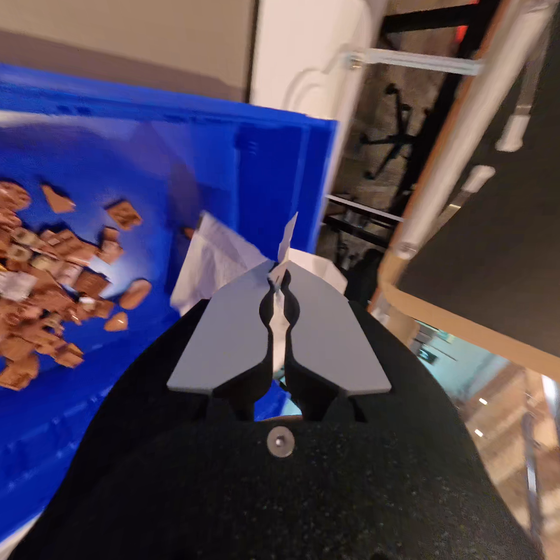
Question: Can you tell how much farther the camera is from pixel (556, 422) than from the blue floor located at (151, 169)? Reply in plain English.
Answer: Approximately 101.3 inches.

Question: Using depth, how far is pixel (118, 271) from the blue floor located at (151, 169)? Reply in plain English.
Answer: They're about 3.6 inches apart.

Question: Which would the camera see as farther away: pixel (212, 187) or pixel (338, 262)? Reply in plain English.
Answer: Pixel (338, 262) lies farther out.

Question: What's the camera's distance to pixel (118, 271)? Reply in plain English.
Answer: Looks like 8.1 inches.

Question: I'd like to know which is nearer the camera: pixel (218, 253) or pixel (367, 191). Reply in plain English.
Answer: That's pixel (218, 253).

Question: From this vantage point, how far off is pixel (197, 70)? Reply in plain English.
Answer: 7.1 inches, roughly.

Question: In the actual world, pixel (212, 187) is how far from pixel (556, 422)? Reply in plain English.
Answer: About 178.3 inches apart.

